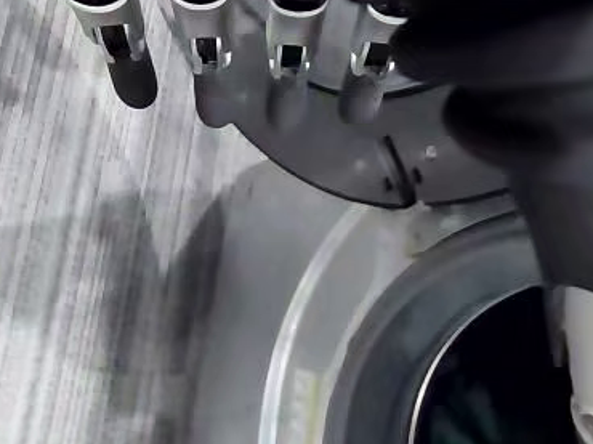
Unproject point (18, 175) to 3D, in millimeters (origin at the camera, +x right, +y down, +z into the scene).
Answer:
(-325, -55, 574)

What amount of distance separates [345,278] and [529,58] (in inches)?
15.50

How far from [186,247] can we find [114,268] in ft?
0.311

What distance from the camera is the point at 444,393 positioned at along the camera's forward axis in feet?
1.277

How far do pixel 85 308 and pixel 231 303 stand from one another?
0.604ft

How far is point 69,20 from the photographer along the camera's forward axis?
0.612 meters

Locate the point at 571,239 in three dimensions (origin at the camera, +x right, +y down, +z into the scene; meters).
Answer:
(0.042, 0.003, 0.073)

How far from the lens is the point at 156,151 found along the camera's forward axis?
66.3cm

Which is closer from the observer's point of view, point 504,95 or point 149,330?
point 504,95

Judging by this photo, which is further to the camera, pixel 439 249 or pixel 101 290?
pixel 101 290

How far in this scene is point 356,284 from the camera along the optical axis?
1.423 feet

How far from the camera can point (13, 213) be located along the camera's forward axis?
22.39 inches

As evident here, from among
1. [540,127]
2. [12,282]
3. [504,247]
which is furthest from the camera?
[12,282]

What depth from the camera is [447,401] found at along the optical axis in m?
0.388

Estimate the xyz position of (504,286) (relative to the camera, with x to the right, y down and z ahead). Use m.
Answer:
(0.150, 0.046, 0.350)

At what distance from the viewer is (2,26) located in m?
0.573

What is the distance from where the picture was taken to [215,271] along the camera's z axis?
26.81 inches

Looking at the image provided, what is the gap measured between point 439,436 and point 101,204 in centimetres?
46.8

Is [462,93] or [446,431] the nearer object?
[462,93]

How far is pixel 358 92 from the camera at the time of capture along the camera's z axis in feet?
0.637

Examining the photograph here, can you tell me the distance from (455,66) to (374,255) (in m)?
0.362

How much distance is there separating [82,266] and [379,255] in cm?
37.9

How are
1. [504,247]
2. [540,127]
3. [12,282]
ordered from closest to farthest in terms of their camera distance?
[540,127]
[504,247]
[12,282]
